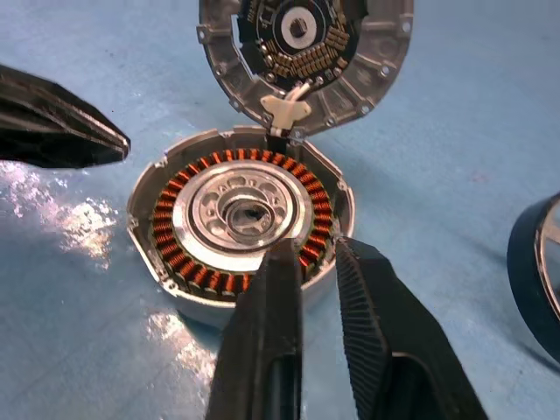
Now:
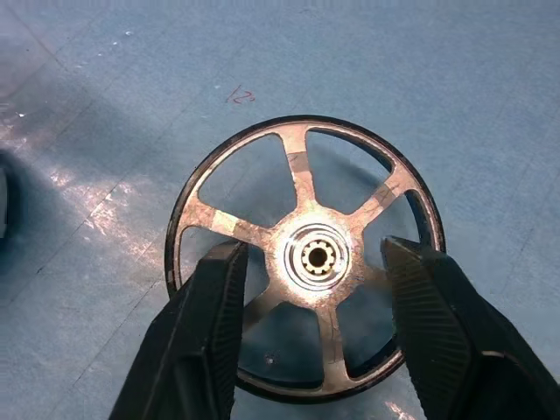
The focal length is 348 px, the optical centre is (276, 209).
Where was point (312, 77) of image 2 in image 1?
[524, 162]
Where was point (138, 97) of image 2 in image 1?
[394, 161]
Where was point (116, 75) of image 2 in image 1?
[373, 144]
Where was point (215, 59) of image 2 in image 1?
[445, 142]
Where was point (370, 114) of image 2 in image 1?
out of view
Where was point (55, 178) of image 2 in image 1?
hidden
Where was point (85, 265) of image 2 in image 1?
hidden
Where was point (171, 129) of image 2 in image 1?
[426, 186]
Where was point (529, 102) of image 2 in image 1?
out of view
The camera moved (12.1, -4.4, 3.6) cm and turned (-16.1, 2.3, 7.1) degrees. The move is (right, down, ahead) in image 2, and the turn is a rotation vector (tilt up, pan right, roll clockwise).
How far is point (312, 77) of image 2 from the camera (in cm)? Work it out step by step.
Same point in image 1: (524, 162)
Lens distortion: small
Corrected for the turn = (524, 162) rotated by (16.1, -2.3, -7.1) degrees = (511, 26)
Disparity in x = 511 - 312 = 199 px
Pixels from centre = 511 - 276 = 235 px
Depth = (focal length * move right - pixels from centre * move ahead) / disparity = (348 * 12.1 - 235 * 3.6) / 199 = (4210.8 - 846) / 199 = 3364.8 / 199 = 16.9 cm
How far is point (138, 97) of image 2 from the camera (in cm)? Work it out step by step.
Same point in image 1: (394, 161)
Lens distortion: small
Corrected for the turn = (394, 161) rotated by (16.1, -2.3, -7.1) degrees = (375, 41)
Disparity in x = 375 - 138 = 237 px
Pixels from centre = 375 - 276 = 99 px
Depth = (focal length * move right - pixels from centre * move ahead) / disparity = (348 * 12.1 - 99 * 3.6) / 237 = (4210.8 - 356.4) / 237 = 3854.4 / 237 = 16.3 cm
